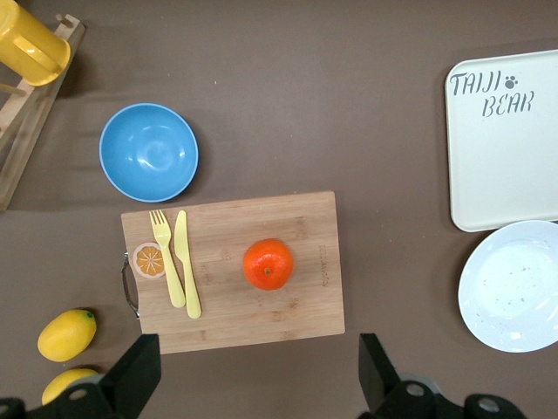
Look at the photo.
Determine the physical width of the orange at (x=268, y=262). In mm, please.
71
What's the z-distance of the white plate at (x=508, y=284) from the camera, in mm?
567
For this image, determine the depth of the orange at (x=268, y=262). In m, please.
0.474
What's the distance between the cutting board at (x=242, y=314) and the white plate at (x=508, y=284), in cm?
45.0
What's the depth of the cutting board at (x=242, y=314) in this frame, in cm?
54.4
